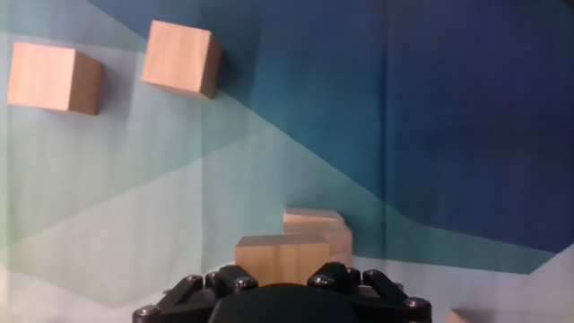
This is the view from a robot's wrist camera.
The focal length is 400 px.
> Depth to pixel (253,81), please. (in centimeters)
45.1
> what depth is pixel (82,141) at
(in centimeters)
45.0
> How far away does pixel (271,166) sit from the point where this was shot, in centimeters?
45.2
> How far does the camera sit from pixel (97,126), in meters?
0.450
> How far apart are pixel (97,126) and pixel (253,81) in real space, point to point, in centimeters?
17.9
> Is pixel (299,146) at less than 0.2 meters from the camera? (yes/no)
no
